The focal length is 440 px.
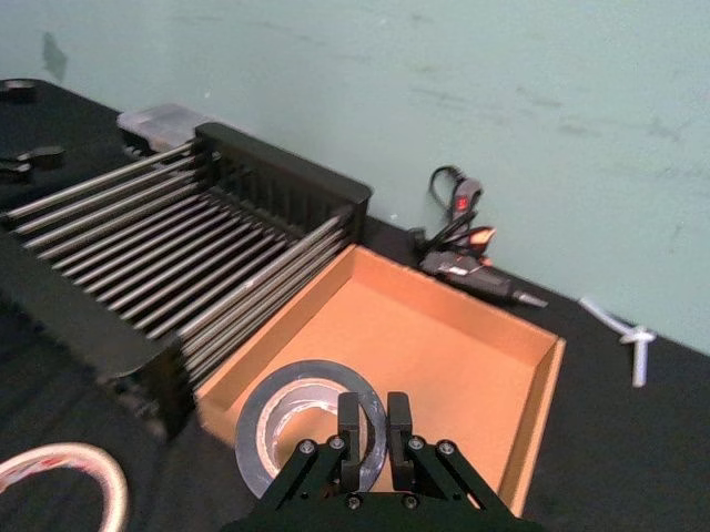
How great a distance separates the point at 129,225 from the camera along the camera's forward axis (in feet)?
1.45

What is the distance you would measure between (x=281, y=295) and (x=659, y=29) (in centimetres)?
33.3

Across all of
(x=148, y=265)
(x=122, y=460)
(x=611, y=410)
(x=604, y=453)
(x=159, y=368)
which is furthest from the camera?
(x=148, y=265)

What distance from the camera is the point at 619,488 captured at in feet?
0.99

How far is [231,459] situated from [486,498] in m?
0.20

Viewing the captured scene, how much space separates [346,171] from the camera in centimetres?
51.1

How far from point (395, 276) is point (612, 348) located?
213 mm

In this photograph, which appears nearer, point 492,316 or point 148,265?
point 492,316

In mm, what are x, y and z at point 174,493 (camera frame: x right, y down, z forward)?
(-113, 136, 266)

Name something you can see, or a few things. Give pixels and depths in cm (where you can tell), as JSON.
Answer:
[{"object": "brown box", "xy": [443, 347], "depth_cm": 38.2}, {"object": "white tape", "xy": [54, 488], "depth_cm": 26.1}, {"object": "glue gun", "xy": [472, 249], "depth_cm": 42.2}, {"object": "black box", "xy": [156, 237], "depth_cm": 43.2}, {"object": "silver tape", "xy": [291, 423]}]

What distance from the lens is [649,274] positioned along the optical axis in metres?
0.40

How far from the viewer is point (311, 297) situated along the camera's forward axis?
36.7cm

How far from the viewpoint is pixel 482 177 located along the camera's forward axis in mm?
427

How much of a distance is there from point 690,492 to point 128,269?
0.48m

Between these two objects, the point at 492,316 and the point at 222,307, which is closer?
the point at 222,307

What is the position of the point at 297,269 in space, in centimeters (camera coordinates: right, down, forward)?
(-4.8, -0.2, 35.0)

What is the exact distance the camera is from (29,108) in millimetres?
657

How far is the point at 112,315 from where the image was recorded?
0.841 ft
